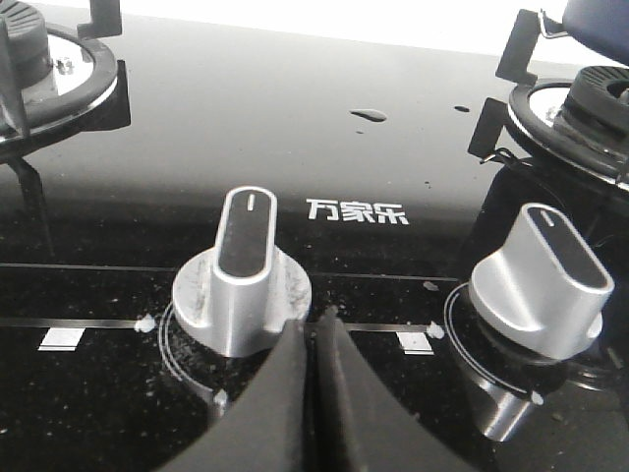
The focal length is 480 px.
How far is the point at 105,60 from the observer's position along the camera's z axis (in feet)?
1.02

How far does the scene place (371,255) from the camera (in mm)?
203

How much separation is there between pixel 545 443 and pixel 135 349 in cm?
12.6

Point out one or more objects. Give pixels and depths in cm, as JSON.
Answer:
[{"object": "silver knob", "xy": [238, 270], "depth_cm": 12.4}]

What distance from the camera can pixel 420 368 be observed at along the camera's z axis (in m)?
0.16

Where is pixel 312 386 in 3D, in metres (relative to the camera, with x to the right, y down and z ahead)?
(-0.001, 0.036, 0.102)

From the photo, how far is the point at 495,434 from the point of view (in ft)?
0.47

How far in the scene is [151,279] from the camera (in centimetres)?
17.5

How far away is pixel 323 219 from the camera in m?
0.22

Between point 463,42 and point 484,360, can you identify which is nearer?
point 484,360

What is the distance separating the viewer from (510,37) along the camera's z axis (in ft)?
1.18

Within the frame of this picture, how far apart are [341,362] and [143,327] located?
9.0 centimetres

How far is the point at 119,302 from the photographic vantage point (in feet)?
0.54

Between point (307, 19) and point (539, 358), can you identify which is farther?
point (307, 19)

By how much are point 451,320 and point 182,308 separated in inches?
3.81

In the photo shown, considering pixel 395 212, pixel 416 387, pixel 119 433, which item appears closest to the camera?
pixel 119 433

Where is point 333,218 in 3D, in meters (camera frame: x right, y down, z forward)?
(0.008, 0.001, 0.221)
